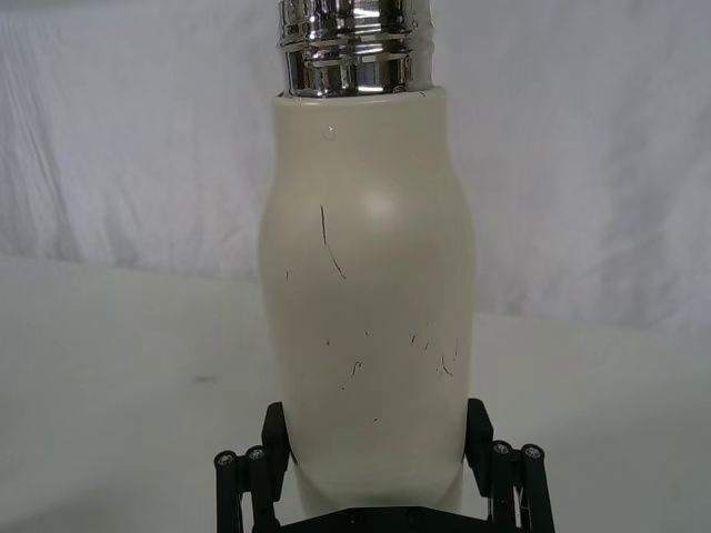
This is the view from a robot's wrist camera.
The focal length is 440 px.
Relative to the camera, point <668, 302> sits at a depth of 0.431 m.
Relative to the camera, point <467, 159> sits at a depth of 0.429 m.
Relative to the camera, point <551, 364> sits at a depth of 0.359 m.
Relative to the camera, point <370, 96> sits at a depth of 0.101 m.
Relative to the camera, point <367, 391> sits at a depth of 0.128 m.
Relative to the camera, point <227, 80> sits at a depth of 0.481 m.
